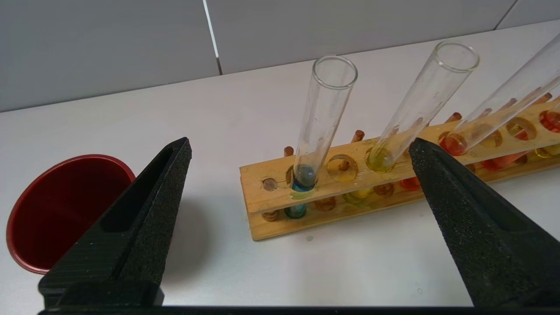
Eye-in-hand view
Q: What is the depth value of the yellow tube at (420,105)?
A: 5.5 inches
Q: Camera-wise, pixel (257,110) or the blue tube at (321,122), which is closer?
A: the blue tube at (321,122)
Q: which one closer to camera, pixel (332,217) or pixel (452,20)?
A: pixel (332,217)
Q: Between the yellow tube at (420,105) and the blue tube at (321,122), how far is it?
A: 2.0 inches
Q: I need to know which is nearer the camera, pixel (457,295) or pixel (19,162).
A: pixel (457,295)
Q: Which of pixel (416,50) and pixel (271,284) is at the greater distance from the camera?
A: pixel (416,50)
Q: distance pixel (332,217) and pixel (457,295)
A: 4.9 inches
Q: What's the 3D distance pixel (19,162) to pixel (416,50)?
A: 20.3 inches
